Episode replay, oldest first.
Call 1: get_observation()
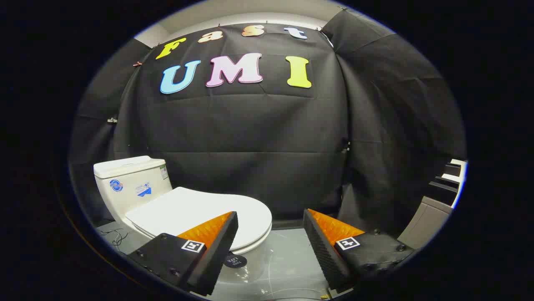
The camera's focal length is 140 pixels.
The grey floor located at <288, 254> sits 0.482 metres from the camera.
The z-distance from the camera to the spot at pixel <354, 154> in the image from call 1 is 0.760 metres.
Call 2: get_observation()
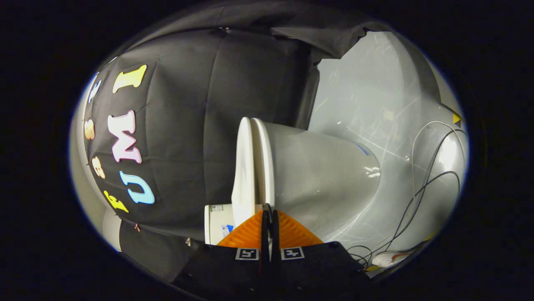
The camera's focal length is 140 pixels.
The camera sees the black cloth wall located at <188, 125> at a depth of 0.595 metres.
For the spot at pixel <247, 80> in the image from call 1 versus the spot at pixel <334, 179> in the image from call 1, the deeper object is the spot at pixel <334, 179> in the image from call 1.
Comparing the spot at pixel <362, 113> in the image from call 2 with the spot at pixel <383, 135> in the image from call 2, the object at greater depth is the spot at pixel <362, 113> in the image from call 2.
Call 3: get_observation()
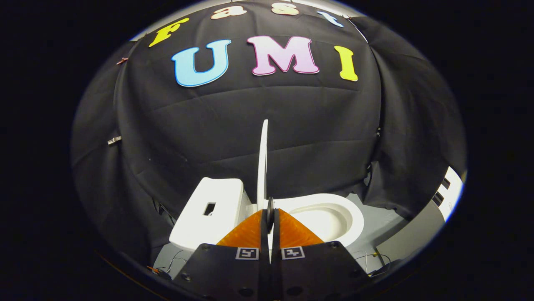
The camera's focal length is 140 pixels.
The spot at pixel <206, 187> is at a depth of 0.480 metres.
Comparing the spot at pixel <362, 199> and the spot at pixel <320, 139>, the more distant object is the spot at pixel <362, 199>.
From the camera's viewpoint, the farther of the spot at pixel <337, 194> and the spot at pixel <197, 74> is the spot at pixel <337, 194>.
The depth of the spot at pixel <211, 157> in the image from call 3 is 0.691 metres.
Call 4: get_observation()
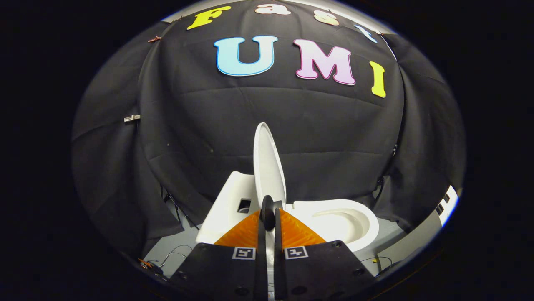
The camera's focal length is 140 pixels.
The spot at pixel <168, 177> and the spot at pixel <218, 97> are 0.644 metres apart.
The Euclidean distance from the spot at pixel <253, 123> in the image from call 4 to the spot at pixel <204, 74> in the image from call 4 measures 0.401 metres.
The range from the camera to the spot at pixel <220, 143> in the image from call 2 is 0.685 metres.
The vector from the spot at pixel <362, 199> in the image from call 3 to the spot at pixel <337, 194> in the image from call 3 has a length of 0.309 metres.
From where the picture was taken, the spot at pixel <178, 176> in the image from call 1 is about 0.700 metres away.
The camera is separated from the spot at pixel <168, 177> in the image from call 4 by 0.703 metres.
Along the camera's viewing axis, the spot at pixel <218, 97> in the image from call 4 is 0.569 metres out.
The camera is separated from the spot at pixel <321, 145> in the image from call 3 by 0.807 metres.
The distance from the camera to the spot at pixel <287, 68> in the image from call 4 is 0.543 metres.
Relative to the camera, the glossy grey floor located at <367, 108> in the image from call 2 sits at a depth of 0.373 metres.
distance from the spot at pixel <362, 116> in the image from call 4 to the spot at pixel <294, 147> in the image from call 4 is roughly 0.505 metres
